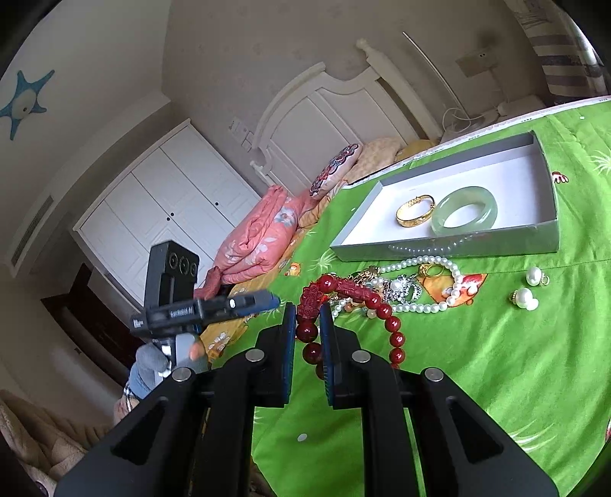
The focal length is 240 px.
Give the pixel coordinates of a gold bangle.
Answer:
(415, 210)

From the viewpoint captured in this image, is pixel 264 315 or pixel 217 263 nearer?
pixel 264 315

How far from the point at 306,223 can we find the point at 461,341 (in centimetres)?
117.8

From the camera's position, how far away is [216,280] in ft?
4.726

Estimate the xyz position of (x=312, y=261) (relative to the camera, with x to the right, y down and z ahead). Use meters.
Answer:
(0.009, 0.016, 0.435)

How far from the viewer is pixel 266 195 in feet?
4.640

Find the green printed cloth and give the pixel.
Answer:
[496,382]

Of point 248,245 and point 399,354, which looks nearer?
point 399,354

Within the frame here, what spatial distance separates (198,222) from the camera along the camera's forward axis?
2182 millimetres

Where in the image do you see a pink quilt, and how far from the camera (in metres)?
(259, 237), 1.227 metres

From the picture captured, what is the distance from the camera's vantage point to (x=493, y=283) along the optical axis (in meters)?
0.141

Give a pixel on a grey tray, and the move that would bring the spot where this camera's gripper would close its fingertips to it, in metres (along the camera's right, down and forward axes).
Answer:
(439, 249), offset (0.122, -0.040, 0.067)

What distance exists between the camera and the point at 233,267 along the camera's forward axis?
4.436 ft

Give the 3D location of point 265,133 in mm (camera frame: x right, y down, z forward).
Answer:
(-315, -888, 1580)

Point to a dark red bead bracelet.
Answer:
(381, 310)

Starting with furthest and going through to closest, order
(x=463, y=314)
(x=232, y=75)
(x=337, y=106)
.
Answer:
1. (x=232, y=75)
2. (x=337, y=106)
3. (x=463, y=314)

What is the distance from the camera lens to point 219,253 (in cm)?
145.9

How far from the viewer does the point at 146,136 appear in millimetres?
2033

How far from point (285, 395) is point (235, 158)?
2.464m

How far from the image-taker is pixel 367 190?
1.672 feet

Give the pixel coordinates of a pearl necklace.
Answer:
(427, 307)

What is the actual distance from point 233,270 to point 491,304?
4.491ft

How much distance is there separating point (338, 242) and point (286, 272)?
0.176 meters
